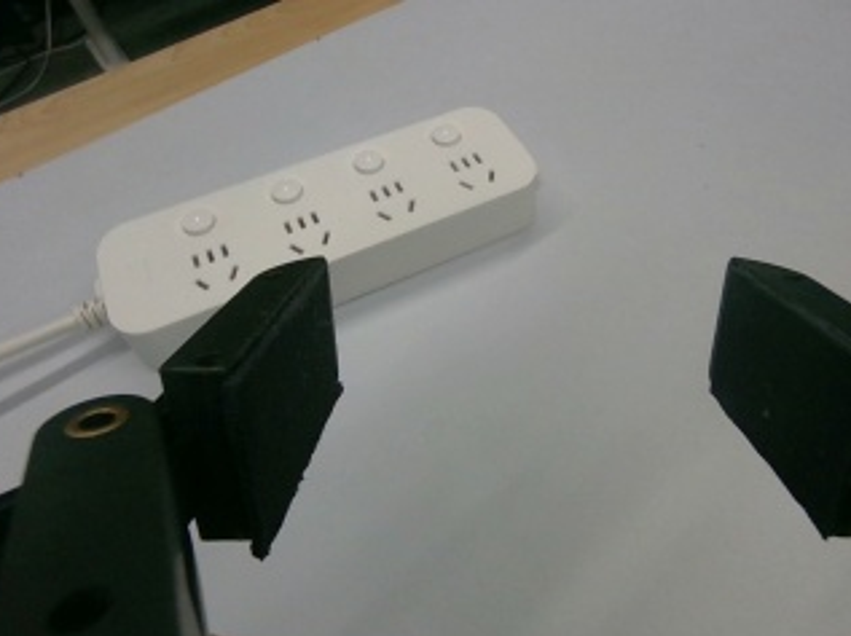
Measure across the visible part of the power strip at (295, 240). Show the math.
Actual size: about 20.2 cm
Opposite edges: (105, 304), (533, 162)
Apparent size = sqrt((533 - 105)^2 + (304 - 162)^2) = 451 px
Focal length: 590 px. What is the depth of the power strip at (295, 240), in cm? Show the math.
Depth = focal length * actual size / apparent size = 590 * 20.2 / 451 = 26.4 cm
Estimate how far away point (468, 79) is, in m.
0.380
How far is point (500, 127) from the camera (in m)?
0.304
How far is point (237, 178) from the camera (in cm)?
32.9
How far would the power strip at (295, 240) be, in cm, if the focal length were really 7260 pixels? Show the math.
Depth = focal length * actual size / apparent size = 7260 * 20.2 / 451 = 325.2 cm
